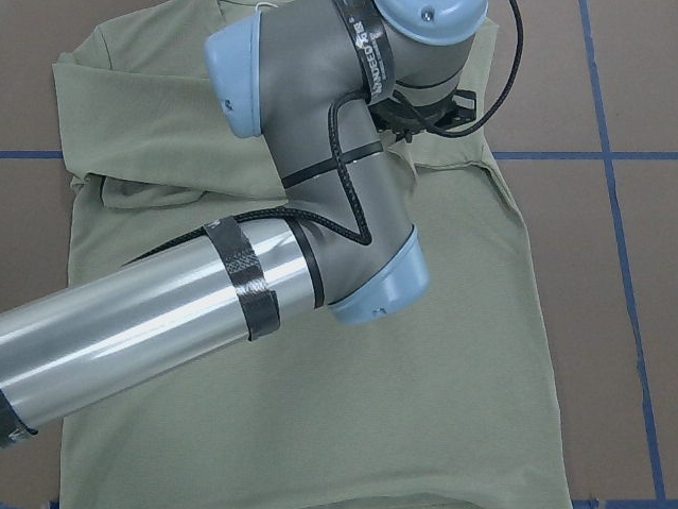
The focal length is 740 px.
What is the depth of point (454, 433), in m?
0.785
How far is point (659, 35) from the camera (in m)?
0.970
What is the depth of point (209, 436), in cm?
78.0
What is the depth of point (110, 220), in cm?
86.4
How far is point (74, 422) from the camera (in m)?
0.779
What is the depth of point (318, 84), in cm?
48.5
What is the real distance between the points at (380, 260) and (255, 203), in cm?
38.9
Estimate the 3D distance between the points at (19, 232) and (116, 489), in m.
0.314
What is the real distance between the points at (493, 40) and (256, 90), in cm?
56.9
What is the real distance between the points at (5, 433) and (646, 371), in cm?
67.0
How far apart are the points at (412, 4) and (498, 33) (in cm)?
55.0
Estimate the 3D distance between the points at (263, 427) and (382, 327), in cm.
16.9
